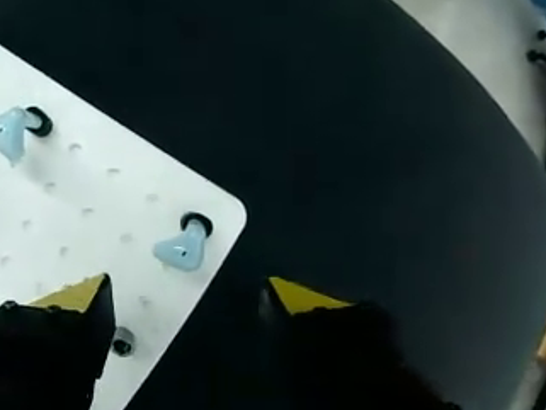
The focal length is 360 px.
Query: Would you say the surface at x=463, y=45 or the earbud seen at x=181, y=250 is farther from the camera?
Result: the surface at x=463, y=45
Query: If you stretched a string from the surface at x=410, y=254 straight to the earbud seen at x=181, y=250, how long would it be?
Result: 14.6 cm
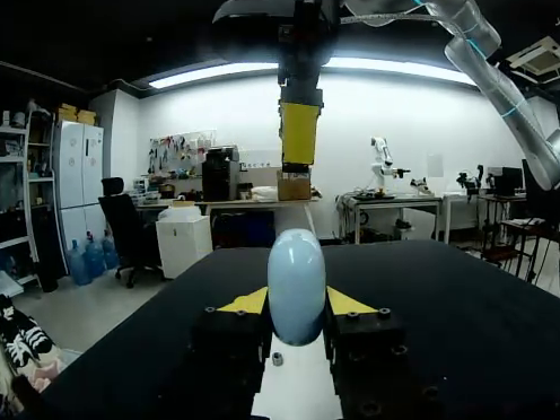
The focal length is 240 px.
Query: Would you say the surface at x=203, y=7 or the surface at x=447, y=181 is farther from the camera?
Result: the surface at x=447, y=181
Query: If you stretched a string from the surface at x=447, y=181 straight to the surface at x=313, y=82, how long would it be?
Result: 353.1 cm
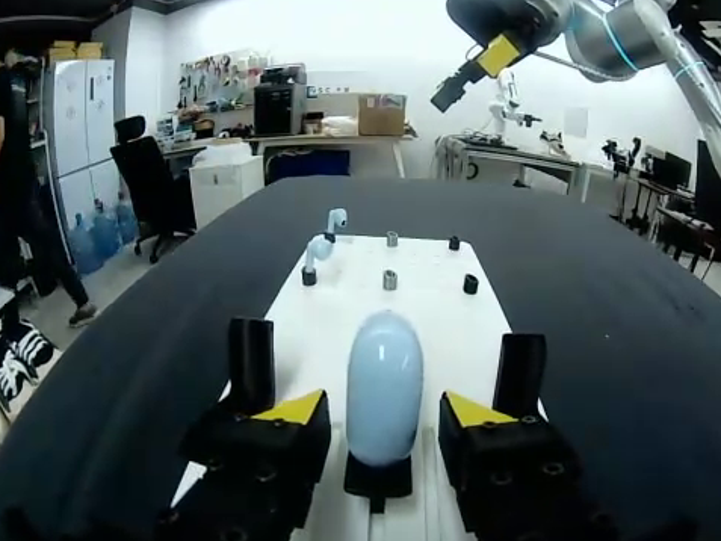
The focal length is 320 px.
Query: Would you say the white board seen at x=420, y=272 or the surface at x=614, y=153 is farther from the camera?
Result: the surface at x=614, y=153
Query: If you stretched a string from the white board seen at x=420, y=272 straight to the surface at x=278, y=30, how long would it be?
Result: 337.4 cm
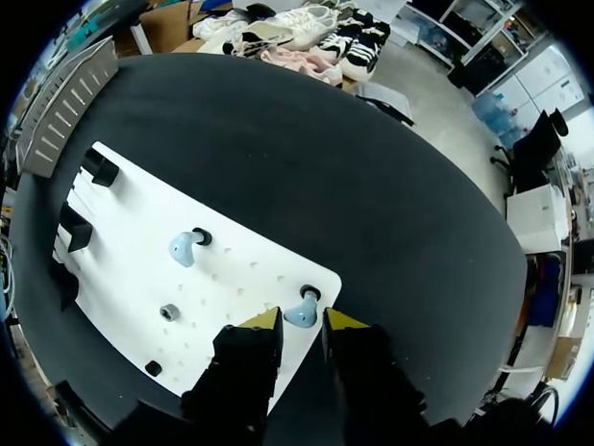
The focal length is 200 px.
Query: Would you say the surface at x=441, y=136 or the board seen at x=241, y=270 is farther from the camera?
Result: the surface at x=441, y=136
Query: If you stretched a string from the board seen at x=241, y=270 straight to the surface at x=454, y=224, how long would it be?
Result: 20.5 cm
